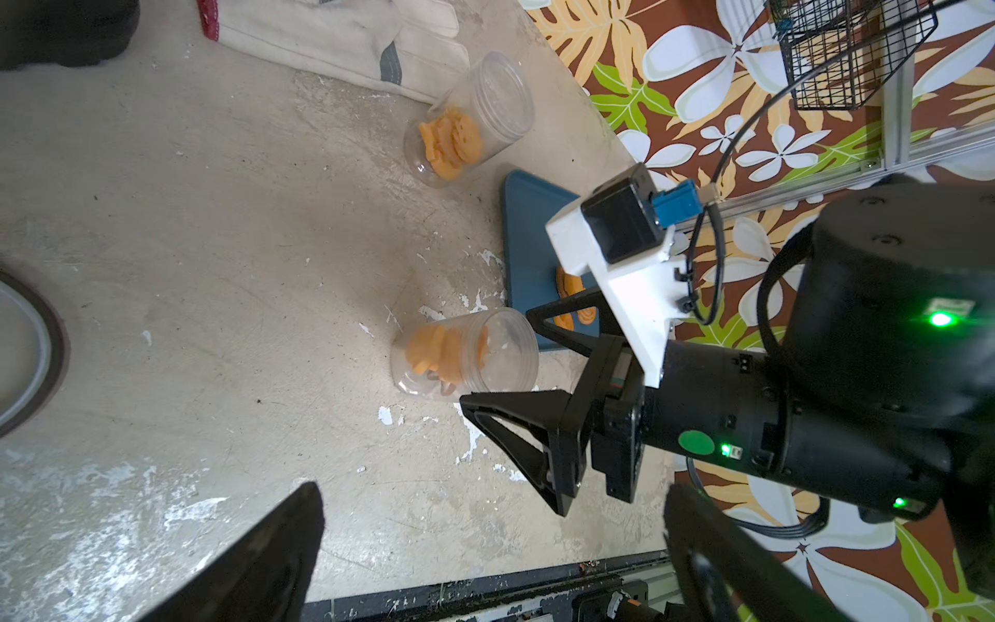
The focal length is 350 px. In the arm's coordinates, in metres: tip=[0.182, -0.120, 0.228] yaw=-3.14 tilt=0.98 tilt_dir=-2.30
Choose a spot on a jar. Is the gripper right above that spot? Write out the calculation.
Jar: at (482, 117)
Going straight down, the gripper lands at: (279, 430)
Offset right in the image: about 0.088 m
Offset up in the image: about 0.222 m
Image right, in the arm's axes = (cos(yaw), sin(yaw)) = (cos(-3.14), sin(-3.14)) = (-1.000, -0.002)
Image up, in the arm's axes = (-sin(yaw), cos(yaw)) = (0.002, -1.000)
Move = offset right * image right + offset up * image up = 0.088 * (-1.000, -0.002) + 0.222 * (0.002, -1.000) = (-0.088, -0.222) m
New position = tip + move = (0.182, -0.120) + (-0.088, -0.222) = (0.094, -0.342) m
Distance to move = sqrt((-0.088)^2 + (-0.222)^2) = 0.239 m
Lined up (within 0.02 m)? 0.239 >= 0.02, so no
